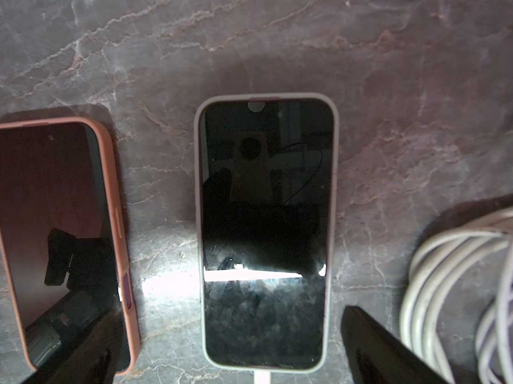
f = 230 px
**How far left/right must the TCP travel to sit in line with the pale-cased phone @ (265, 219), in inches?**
0.8 to the right

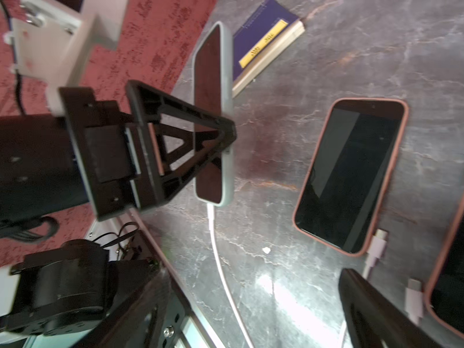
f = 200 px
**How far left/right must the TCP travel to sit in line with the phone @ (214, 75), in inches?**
1.4 to the left

